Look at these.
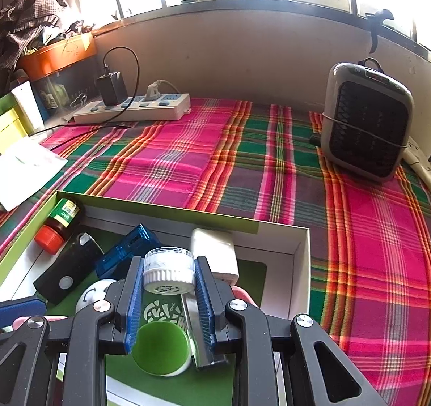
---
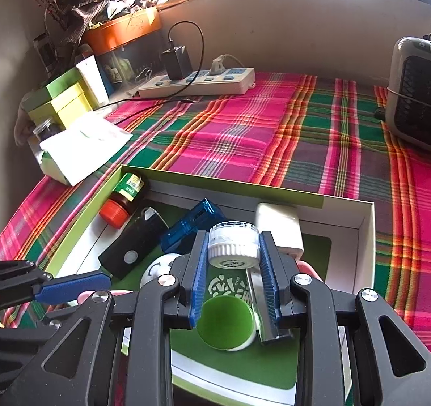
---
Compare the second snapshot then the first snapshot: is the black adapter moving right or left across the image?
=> Left
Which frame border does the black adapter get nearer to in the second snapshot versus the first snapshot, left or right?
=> Right
